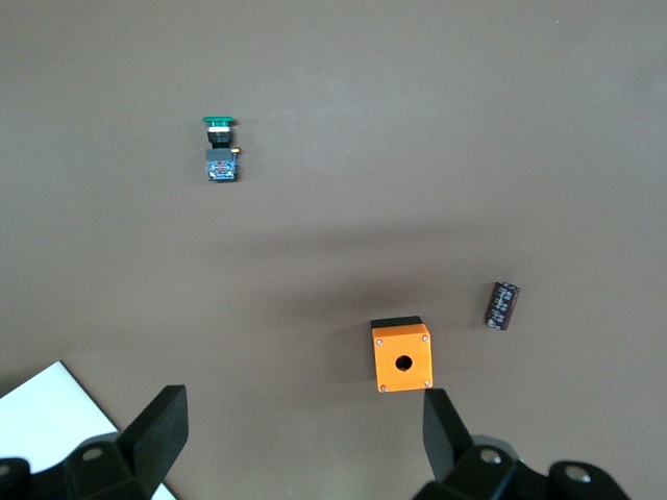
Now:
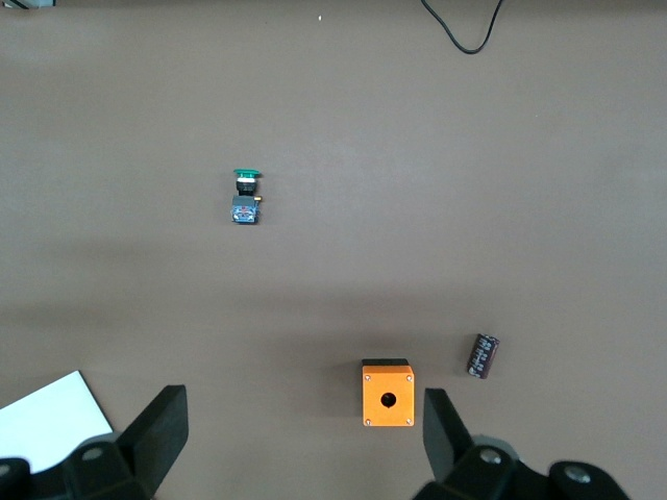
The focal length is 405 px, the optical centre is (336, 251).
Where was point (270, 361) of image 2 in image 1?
[270, 332]
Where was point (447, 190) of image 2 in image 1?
[455, 121]
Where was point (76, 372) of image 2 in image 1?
[58, 363]
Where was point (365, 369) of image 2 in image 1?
[375, 332]
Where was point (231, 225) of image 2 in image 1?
[208, 184]
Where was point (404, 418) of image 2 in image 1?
[422, 380]
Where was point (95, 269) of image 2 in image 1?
[59, 248]
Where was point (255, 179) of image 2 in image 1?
[230, 127]
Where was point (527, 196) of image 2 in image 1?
[548, 121]
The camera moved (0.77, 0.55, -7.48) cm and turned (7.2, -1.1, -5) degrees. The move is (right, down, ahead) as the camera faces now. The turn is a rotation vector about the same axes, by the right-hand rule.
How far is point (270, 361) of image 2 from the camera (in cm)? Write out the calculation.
In image 1: (270, 332)
Lens distortion: small
Corrected for the turn = (270, 332) rotated by (-7.2, 1.1, 5) degrees = (267, 380)
Disparity in y = 380 - 361 = 19 px
Pixels from centre = 380 - 251 = 129 px
Depth = (focal length * move down - pixels from centre * move ahead) / disparity = (405 * 0.55 - 129 * (-7.48)) / 19 = (222.75 - (-964.92)) / 19 = 1187.67 / 19 = 62.5 cm
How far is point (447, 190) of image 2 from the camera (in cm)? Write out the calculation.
In image 1: (455, 121)
Lens distortion: small
Corrected for the turn = (455, 121) rotated by (-7.2, 1.1, 5) degrees = (468, 185)
Disparity in x = 468 - 447 = 21 px
Pixels from centre = 468 - 336 = 132 px
Depth = (focal length * move right - pixels from centre * move ahead) / disparity = (405 * 0.77 - 132 * (-7.48)) / 21 = (311.85 - (-987.36)) / 21 = 1299.21 / 21 = 61.9 cm
